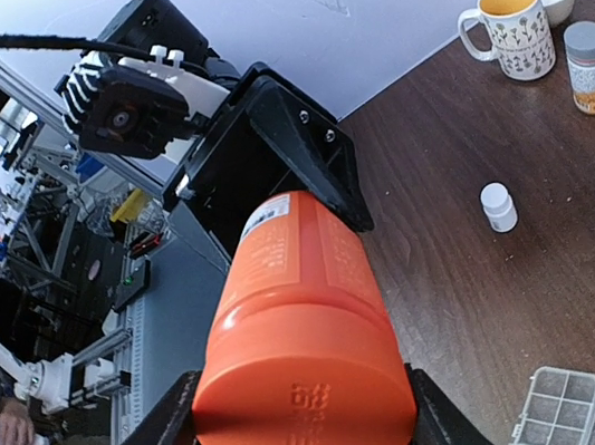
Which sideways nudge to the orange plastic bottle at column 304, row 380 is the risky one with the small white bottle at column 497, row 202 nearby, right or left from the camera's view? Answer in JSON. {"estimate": "right"}
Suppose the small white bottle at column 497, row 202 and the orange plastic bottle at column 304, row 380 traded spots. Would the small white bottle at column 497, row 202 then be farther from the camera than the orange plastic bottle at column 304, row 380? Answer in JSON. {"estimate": "no"}
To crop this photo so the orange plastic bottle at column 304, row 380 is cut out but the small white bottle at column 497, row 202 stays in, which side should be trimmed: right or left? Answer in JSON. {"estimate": "left"}
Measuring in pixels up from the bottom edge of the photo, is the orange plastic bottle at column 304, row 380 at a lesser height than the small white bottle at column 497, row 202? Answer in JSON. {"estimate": "yes"}
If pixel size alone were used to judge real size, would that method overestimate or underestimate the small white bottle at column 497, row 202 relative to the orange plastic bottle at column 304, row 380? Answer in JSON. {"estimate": "underestimate"}
